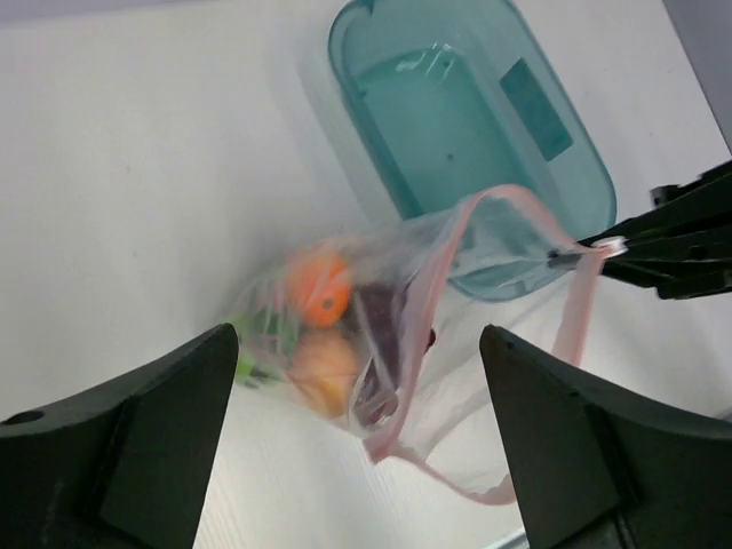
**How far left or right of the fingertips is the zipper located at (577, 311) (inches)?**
4.9in to the right.

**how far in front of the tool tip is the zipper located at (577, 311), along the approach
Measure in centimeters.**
7.4cm ahead.

